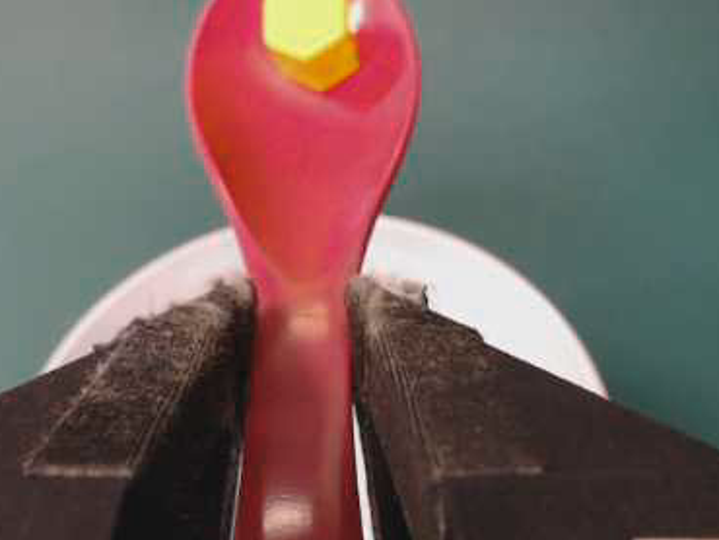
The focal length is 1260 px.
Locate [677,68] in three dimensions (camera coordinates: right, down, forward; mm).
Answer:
(113, -72, 454)

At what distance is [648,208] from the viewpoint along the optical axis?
0.420 m

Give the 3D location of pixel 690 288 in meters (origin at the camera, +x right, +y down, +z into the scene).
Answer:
(0.104, 0.006, 0.401)

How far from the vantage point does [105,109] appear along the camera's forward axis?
0.477m

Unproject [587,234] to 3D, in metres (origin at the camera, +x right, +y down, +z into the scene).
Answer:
(0.075, -0.012, 0.417)

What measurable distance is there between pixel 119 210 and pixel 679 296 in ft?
0.636

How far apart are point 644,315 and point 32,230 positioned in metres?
0.214

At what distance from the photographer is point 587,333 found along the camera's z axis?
39.6cm

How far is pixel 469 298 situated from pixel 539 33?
0.522 feet

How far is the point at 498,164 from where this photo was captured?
0.438 m

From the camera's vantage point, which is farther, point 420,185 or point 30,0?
point 30,0

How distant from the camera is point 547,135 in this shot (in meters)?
0.443

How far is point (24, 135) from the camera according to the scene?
47.5 cm

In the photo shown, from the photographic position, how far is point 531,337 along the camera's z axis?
335mm

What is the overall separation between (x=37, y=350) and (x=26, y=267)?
3.6 cm

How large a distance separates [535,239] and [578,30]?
9.8 cm

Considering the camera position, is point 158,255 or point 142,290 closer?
point 142,290

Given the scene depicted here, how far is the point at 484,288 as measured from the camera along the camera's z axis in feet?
1.129

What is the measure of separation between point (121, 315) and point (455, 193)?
0.448 ft

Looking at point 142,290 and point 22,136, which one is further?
point 22,136

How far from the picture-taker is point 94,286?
16.91 inches

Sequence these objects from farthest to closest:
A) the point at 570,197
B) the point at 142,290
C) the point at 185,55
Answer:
the point at 185,55
the point at 570,197
the point at 142,290

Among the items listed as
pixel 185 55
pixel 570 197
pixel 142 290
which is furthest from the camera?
pixel 185 55
